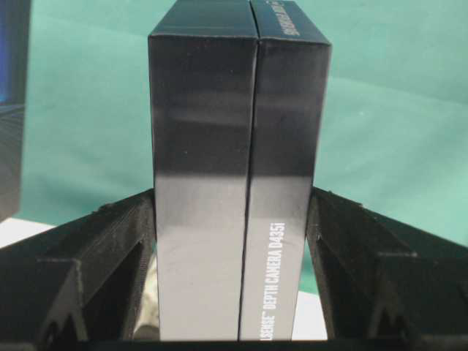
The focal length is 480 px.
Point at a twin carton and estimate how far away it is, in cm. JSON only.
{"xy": [204, 131], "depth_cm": 12.3}
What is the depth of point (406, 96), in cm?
46.3
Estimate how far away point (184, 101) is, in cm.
11.9
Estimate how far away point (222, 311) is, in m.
0.165
